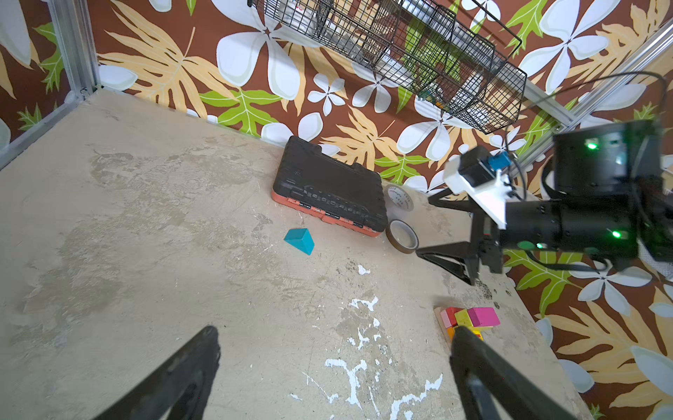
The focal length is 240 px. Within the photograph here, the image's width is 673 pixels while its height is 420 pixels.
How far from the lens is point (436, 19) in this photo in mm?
484

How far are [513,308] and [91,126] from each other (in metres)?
1.03

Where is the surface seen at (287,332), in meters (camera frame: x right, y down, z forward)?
(-0.071, 0.175, 0.353)

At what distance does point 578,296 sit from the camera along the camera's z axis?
64.1 cm

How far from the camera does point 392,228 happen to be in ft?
2.05

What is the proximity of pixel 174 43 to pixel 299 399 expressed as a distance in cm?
64.7

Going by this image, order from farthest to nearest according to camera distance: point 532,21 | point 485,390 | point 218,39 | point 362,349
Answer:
point 532,21, point 218,39, point 362,349, point 485,390

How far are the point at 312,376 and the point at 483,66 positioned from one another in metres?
0.70

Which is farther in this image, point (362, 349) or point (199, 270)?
point (362, 349)

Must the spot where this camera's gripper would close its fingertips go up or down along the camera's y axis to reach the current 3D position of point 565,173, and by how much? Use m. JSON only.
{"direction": "up", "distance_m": 0.084}

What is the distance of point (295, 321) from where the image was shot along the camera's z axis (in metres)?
0.37

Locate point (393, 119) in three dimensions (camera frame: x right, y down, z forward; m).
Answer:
(0.166, -0.233, 0.670)

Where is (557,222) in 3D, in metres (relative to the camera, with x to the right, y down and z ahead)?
(0.243, 0.015, 0.258)

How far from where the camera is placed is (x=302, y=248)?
1.473ft

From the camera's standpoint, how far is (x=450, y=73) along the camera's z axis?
1.953ft

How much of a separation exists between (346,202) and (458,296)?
35.5cm

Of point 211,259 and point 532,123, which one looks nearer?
point 211,259

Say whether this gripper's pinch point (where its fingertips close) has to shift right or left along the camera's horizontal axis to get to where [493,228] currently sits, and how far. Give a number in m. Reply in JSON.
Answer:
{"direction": "right", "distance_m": 0.189}

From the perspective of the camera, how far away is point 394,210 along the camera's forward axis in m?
0.63

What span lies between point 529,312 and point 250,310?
0.76 metres

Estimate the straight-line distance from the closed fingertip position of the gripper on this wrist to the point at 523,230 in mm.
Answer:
284

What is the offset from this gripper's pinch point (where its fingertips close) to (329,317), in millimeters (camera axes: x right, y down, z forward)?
(-8, 123, 302)

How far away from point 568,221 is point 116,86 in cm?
82.8

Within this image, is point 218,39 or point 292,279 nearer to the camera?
point 292,279

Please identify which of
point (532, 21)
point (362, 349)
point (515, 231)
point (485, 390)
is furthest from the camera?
point (532, 21)

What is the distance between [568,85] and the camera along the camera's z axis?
25.87 inches

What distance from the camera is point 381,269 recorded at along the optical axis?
1.700ft
